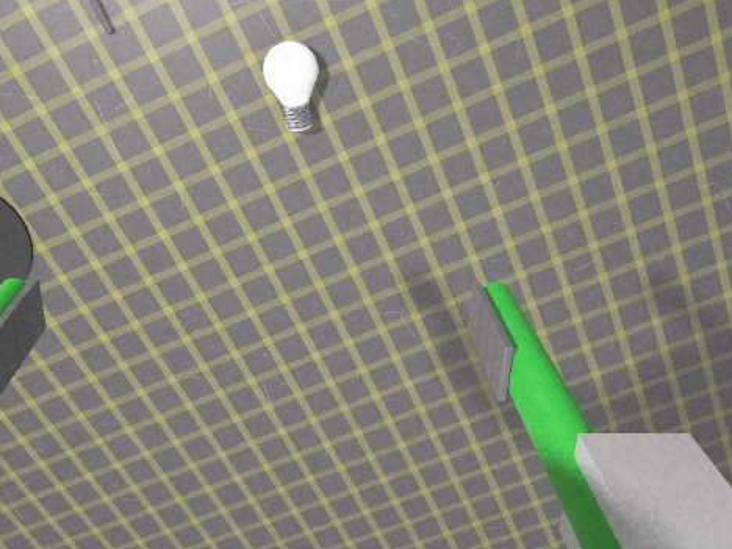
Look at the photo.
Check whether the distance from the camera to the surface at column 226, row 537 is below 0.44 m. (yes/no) No.
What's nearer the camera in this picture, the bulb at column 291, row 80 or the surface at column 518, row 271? The bulb at column 291, row 80.
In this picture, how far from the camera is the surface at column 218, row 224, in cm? Roughly 49.3 cm.
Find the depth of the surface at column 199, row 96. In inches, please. Roughly 17.7 in.
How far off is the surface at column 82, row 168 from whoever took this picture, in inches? Roughly 18.3 in.
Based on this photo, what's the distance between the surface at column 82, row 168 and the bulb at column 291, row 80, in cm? Roughly 16.2 cm.
